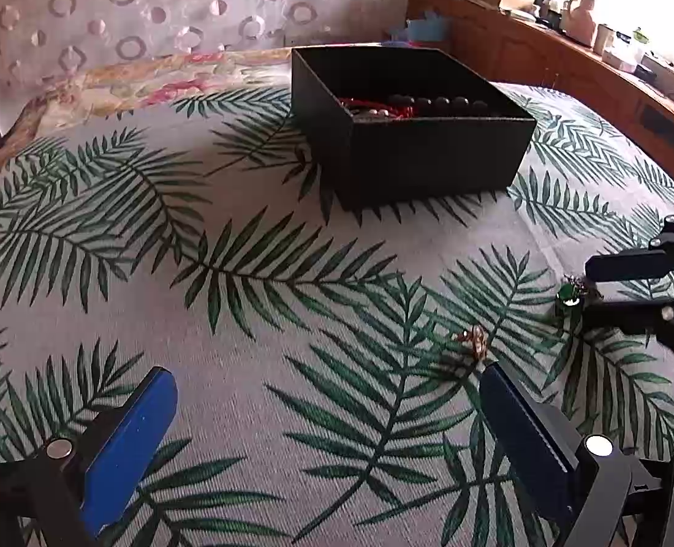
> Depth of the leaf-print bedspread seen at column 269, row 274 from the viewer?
Maybe 0.179m.
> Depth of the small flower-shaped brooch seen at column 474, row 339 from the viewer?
Maybe 0.152m.
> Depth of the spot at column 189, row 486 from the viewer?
Maybe 0.113m.
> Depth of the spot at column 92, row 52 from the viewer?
Maybe 1.395m.
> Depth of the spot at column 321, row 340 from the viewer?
Maybe 0.159m.
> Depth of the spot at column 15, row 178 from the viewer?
Maybe 0.217m.
